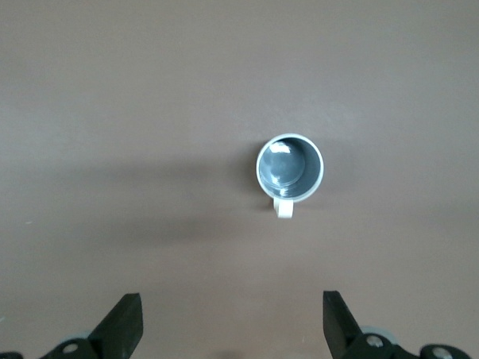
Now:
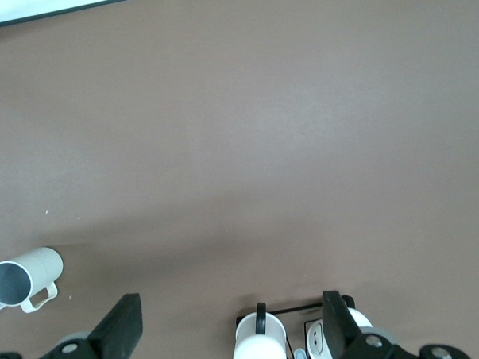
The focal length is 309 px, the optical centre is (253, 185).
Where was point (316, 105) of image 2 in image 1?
[358, 136]
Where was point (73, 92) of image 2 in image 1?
[43, 60]
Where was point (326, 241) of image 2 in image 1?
hidden
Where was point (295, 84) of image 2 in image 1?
[338, 105]
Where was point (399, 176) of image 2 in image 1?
[440, 241]
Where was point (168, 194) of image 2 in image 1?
[150, 215]
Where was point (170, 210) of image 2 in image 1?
[149, 234]
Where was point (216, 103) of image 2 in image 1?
[232, 110]
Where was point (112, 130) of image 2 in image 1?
[89, 120]
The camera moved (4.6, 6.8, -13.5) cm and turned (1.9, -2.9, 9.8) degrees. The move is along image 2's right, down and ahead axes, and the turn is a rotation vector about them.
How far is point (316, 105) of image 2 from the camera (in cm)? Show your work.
Match in image 1: (358, 136)
Lens distortion: small
Without the rotation = (358, 136) rotated by (-1.9, 2.9, -9.8) degrees = (366, 127)
Parallax in x = 366 - 316 = 50 px
Pixels from centre = 366 - 253 = 113 px
Depth = (focal length * move right - pixels from centre * move ahead) / parallax = (309 * 4.6 - 113 * (-13.5)) / 50 = (1421.4 - (-1525.5)) / 50 = 2946.9 / 50 = 58.9 cm
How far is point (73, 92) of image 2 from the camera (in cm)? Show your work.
Match in image 1: (43, 60)
Lens distortion: small
Without the rotation = (43, 60) rotated by (-1.9, 2.9, -9.8) degrees = (51, 110)
Parallax in x = 51 - 73 = -22 px
Pixels from centre = 51 - 253 = -202 px
Depth = (focal length * move right - pixels from centre * move ahead) / parallax = (309 * 4.6 - (-202) * (-13.5)) / (-22) = (1421.4 - 2727) / (-22) = -1305.6 / (-22) = 59.3 cm
